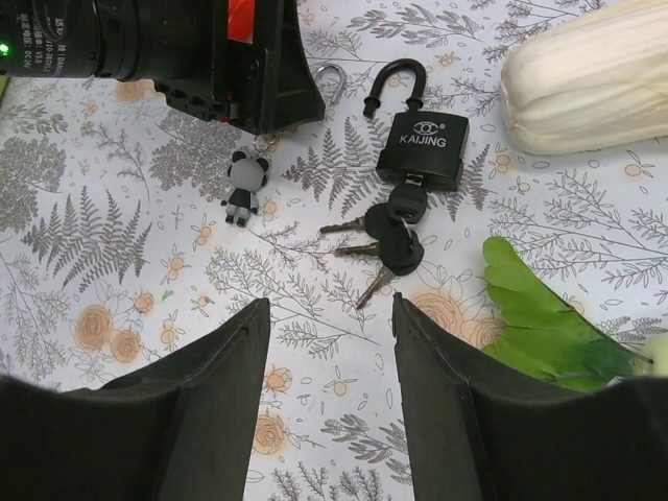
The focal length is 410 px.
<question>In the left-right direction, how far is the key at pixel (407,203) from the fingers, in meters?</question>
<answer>right by 0.051 meters</answer>
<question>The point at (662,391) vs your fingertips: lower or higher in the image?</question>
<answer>lower</answer>
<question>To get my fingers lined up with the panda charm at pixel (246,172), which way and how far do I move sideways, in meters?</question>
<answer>left by 0.069 meters</answer>
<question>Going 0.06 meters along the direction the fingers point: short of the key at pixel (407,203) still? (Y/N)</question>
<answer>Y</answer>
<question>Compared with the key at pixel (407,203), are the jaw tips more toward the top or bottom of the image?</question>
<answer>bottom</answer>
